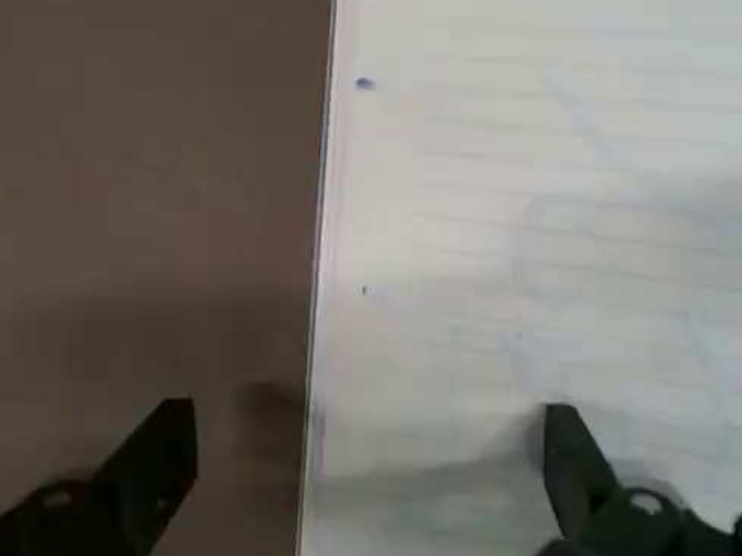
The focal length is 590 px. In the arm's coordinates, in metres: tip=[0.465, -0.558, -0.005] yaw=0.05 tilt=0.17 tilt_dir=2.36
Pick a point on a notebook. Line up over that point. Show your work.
Notebook: at (604, 199)
Going straight down, the gripper lands at: (372, 410)
Offset right in the image ≈ 0.058 m
Offset up in the image ≈ 0.055 m
Image right, in the arm's axes = (cos(yaw), sin(yaw)) = (cos(0.05), sin(0.05)) = (0.999, 0.050)
Image up, in the arm's axes = (-sin(yaw), cos(yaw)) = (-0.050, 0.999)
Move = offset right · image right + offset up · image up = 0.058 · (0.999, 0.050) + 0.055 · (-0.050, 0.999) = (0.055, 0.058) m
Goal = tip + move = (0.465, -0.558) + (0.055, 0.058) = (0.520, -0.500) m
Length of the move = √(0.055² + 0.058²) = 0.080 m
Lined up to begin with (within 0.02 m)? 0.080 ≥ 0.02, so no
